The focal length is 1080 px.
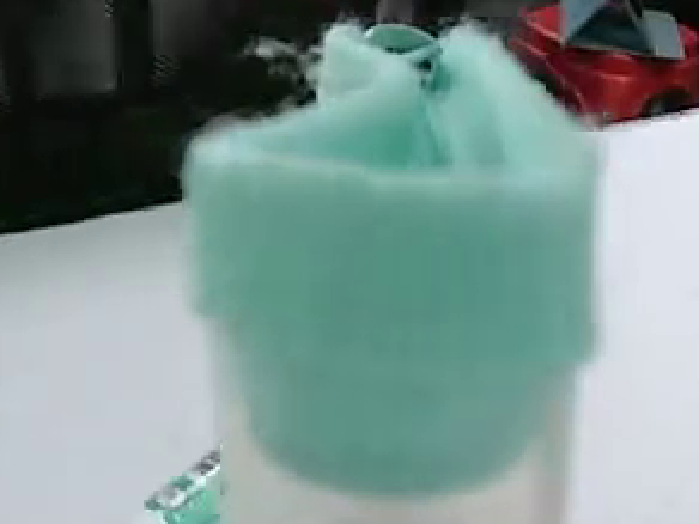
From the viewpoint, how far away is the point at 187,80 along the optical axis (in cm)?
67.1

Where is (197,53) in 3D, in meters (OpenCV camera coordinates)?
(-0.089, -0.123, 0.661)

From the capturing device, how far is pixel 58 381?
42.2cm

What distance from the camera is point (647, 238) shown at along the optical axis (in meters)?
0.526

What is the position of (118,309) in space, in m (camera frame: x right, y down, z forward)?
(-0.097, 0.020, 0.465)

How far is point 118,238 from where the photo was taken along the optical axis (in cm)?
51.5

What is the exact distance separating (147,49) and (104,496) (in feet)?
1.114

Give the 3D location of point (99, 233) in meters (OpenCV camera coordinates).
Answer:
(-0.116, -0.013, 0.519)

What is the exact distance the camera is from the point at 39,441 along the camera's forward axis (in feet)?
1.286

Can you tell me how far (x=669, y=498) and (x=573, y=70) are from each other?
153.3cm

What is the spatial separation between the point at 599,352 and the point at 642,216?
0.131m

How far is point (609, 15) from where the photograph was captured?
5.886ft

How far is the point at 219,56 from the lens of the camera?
671 millimetres

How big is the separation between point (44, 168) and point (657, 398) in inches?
15.87

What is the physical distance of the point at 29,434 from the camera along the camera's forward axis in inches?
15.58

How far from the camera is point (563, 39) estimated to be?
180.8 centimetres
